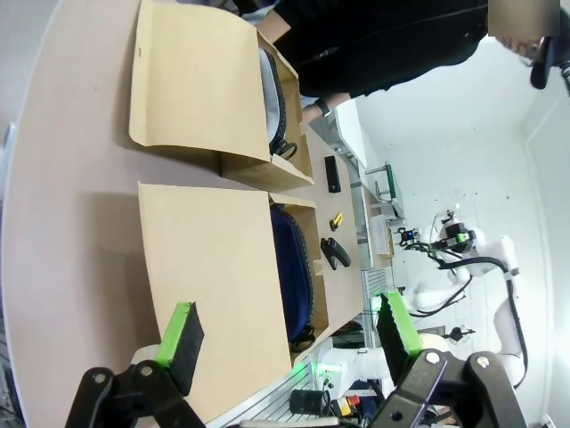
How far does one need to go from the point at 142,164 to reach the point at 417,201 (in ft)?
12.285

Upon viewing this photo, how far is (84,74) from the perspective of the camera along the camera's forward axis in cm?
26.8

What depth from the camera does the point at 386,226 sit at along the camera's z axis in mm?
2603

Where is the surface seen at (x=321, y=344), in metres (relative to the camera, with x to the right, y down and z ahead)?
(0.131, 0.444, 1.078)

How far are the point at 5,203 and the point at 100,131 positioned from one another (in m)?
0.130

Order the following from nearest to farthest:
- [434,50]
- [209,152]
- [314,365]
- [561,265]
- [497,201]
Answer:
[209,152] → [434,50] → [314,365] → [561,265] → [497,201]

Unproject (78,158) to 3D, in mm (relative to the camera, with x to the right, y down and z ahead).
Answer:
(-197, -58, 262)

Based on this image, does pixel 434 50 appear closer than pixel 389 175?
Yes

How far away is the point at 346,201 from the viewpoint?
3.862 ft

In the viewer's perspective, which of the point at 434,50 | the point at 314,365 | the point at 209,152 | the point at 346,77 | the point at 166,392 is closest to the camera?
the point at 166,392

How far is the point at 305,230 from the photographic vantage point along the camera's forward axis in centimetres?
60.1

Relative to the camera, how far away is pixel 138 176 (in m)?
0.331

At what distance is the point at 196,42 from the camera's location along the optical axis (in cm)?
37.2

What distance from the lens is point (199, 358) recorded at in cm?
28.1

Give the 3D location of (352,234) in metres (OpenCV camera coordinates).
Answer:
(0.248, 0.056, 1.171)

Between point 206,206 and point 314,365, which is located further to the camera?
point 314,365

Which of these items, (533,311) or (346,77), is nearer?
(346,77)

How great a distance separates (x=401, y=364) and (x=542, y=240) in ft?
13.411

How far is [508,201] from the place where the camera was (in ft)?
10.436

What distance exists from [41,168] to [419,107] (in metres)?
3.476

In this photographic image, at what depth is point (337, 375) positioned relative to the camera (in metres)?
0.981

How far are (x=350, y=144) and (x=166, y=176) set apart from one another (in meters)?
1.242

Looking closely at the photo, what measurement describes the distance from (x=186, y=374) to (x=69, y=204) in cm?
22.3
